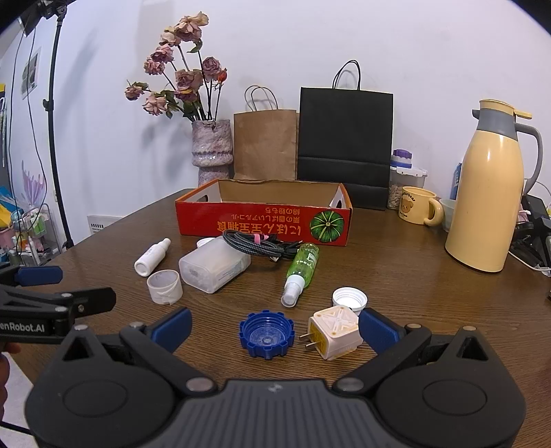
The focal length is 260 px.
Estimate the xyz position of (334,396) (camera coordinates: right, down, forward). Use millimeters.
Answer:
(13, 34, 52)

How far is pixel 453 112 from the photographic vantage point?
57.0 centimetres

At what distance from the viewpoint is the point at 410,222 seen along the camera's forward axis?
576 millimetres

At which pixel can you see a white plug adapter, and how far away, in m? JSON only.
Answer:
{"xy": [336, 333], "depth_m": 0.214}

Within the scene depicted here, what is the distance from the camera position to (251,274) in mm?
363

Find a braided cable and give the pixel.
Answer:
(255, 246)

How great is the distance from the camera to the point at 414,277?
0.355 m

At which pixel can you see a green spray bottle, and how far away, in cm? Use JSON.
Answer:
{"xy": [301, 271], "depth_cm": 32.2}

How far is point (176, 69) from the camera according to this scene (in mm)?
721

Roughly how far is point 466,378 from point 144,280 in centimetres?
38.3

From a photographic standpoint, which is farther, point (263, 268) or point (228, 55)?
point (228, 55)

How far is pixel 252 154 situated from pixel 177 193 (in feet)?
0.962

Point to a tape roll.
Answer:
(165, 286)

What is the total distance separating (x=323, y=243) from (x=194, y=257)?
230 millimetres

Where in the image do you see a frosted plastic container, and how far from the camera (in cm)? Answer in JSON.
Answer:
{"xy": [214, 264], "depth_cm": 31.8}

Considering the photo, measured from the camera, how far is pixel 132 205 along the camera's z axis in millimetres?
1040

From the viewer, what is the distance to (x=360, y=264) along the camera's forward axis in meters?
0.392

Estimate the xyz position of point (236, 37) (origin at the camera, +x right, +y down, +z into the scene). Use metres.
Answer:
(-0.134, -0.705, 0.631)

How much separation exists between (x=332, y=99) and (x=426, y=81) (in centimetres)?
32.9

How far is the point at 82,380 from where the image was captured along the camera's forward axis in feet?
0.147

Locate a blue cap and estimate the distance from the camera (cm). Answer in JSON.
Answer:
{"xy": [267, 334], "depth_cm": 24.2}

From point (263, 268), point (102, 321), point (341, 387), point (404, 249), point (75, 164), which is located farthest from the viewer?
point (75, 164)

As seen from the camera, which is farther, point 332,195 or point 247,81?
point 247,81
